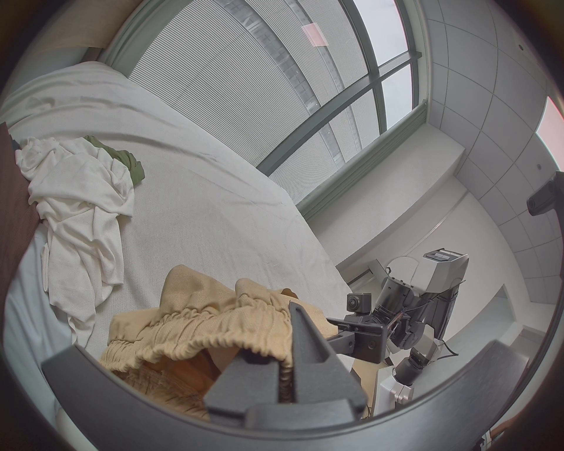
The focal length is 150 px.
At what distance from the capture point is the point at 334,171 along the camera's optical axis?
1842 mm

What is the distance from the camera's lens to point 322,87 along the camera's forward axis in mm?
1061

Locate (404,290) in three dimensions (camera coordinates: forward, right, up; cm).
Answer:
(19.0, 19.8, -10.6)

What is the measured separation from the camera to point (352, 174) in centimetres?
182.9

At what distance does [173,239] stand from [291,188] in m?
1.620

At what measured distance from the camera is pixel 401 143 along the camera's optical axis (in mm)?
1712

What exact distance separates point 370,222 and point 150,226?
212.8 centimetres

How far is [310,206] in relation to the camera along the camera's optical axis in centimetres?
198.3

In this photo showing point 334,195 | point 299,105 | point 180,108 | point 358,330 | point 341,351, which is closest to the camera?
point 341,351

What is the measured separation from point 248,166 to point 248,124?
38.6 cm

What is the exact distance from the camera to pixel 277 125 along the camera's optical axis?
3.983 ft

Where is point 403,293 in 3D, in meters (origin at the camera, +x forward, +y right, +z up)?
(0.190, 0.196, -0.110)

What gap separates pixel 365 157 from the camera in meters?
1.691

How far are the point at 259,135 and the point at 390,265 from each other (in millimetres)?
2597

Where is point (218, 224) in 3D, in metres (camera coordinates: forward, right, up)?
(0.391, -0.168, 0.003)

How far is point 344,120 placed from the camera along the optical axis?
1327mm

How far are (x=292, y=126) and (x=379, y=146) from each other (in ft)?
3.991

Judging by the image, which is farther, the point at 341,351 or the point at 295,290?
the point at 295,290

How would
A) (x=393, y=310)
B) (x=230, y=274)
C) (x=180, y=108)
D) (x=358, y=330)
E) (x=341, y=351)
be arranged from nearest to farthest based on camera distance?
(x=341, y=351) → (x=358, y=330) → (x=393, y=310) → (x=230, y=274) → (x=180, y=108)

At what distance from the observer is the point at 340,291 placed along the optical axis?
82.5 cm

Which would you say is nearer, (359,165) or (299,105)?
(299,105)

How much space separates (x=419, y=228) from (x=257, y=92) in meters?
2.866

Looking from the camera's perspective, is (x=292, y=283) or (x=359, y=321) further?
(x=292, y=283)
